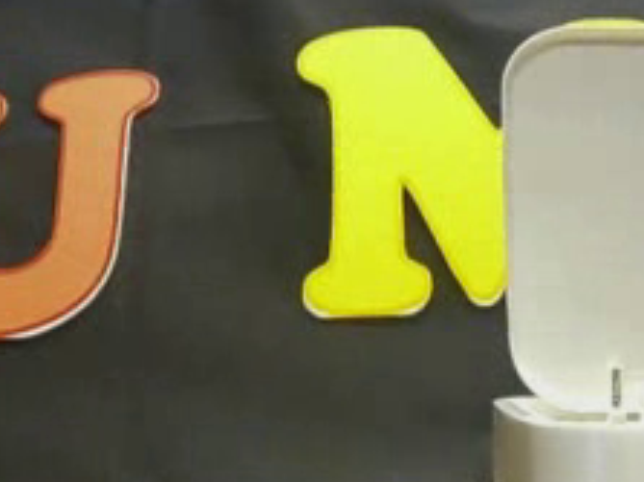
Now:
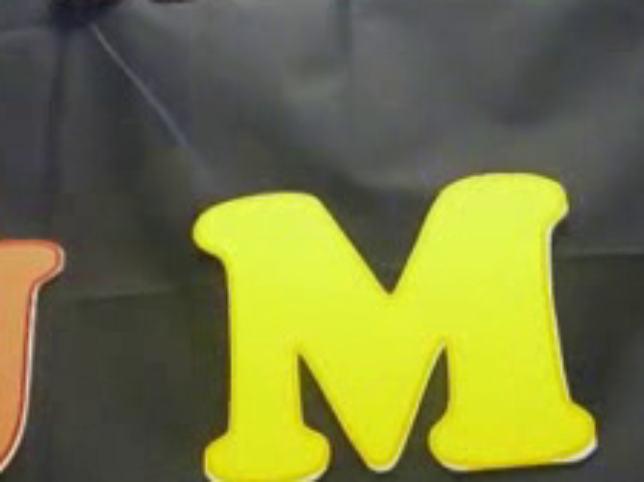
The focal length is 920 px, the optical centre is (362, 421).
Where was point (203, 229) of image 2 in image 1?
[306, 60]
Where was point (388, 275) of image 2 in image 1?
[496, 110]
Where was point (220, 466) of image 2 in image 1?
[320, 295]
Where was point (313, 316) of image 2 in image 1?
[419, 147]
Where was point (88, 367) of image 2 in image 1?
[183, 196]
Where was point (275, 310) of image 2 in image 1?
[380, 140]
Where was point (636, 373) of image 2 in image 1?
out of view
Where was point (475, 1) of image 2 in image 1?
out of view
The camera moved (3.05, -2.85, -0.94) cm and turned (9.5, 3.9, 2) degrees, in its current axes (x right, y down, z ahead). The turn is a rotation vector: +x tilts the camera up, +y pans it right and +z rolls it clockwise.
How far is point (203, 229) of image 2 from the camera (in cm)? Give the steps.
Same point in image 1: (306, 60)
Lens distortion: too large to triangulate
Depth: about 77.3 cm
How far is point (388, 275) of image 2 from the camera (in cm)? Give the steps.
Same point in image 1: (496, 110)
Lens distortion: too large to triangulate
Depth: about 76.6 cm
